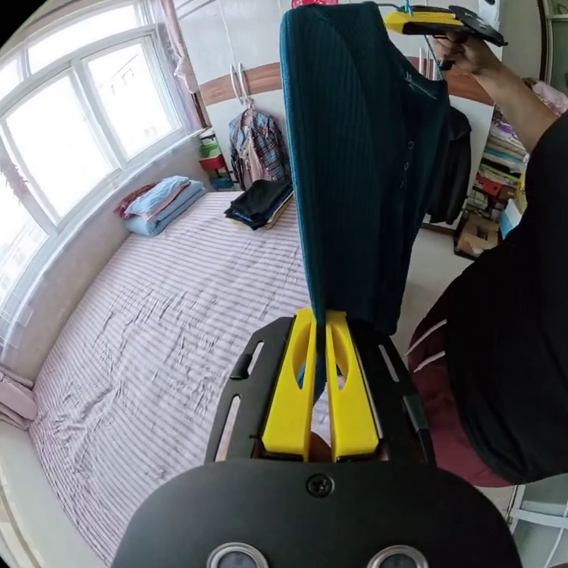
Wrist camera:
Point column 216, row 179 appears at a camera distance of 3.26 meters.
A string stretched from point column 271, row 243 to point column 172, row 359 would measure 0.99 meters.
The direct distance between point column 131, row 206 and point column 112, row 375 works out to 1.74 meters.
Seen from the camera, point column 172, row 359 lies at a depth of 1.19 meters.
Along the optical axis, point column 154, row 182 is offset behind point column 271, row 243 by 0.86 meters.
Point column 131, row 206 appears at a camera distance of 2.10 meters.
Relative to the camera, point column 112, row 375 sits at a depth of 1.20 meters.
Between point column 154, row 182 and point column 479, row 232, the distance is 3.88 meters.
